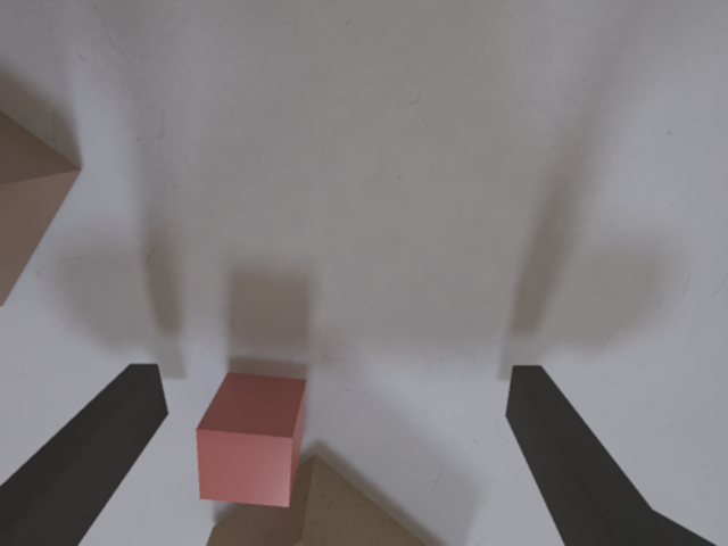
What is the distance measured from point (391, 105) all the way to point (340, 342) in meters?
0.069

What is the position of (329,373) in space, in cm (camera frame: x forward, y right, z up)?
(12.9, -1.1, -3.2)

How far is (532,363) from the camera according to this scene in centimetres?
12.7

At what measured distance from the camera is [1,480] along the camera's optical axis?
0.148m

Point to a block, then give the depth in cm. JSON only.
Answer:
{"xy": [251, 439], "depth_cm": 10.7}

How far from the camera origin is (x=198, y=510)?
152 millimetres

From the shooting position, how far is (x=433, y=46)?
0.095 m

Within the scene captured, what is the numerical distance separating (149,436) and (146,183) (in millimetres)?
68

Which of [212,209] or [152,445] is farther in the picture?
[152,445]

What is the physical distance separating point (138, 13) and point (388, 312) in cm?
9.7

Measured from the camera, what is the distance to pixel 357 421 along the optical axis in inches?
5.35

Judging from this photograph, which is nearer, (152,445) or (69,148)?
(69,148)

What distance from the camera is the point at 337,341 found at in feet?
0.409

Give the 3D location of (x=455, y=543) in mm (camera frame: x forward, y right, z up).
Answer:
(157, 35, -105)

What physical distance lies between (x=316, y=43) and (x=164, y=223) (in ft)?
0.203

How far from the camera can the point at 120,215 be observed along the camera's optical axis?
0.111m

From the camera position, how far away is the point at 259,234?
0.370ft

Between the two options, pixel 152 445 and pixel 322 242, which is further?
pixel 152 445
